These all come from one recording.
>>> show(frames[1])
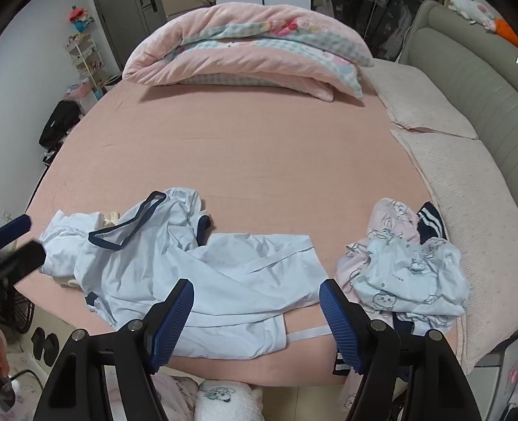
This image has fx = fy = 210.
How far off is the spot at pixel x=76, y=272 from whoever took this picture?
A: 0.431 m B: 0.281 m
B
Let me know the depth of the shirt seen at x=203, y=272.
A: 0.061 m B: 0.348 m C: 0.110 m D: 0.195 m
B
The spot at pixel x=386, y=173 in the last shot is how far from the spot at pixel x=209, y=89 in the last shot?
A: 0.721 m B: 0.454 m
A
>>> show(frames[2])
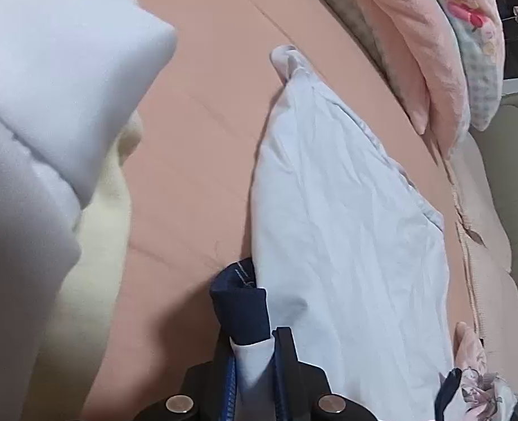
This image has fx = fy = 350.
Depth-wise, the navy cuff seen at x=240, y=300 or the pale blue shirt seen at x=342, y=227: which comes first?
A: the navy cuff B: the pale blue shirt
A
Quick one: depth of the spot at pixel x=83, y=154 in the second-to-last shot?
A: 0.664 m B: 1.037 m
A
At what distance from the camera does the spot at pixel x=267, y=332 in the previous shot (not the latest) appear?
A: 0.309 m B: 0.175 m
A
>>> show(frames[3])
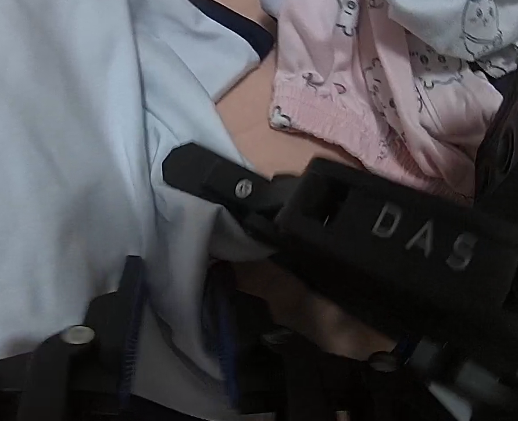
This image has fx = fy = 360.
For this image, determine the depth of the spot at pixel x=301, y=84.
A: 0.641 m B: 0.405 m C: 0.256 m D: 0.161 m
D
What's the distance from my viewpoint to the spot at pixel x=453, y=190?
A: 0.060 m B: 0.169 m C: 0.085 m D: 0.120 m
B
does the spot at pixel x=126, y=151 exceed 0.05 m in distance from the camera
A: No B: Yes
B
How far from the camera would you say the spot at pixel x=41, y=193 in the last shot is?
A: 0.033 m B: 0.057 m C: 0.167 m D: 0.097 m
D
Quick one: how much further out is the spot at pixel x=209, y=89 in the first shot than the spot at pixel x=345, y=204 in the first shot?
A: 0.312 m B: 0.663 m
A
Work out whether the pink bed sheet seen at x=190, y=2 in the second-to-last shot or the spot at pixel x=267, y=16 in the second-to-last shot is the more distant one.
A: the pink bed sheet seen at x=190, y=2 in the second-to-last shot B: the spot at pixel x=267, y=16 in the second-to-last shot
B
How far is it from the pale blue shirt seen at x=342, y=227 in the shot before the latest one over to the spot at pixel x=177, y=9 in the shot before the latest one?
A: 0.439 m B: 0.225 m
B
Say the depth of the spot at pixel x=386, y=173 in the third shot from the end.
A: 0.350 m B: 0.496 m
B
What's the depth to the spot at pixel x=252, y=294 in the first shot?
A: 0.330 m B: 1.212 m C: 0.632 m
A
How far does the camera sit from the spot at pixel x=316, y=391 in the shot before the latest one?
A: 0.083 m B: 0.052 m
A
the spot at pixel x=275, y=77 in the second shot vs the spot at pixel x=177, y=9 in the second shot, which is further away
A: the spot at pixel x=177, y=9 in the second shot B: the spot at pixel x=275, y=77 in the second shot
B
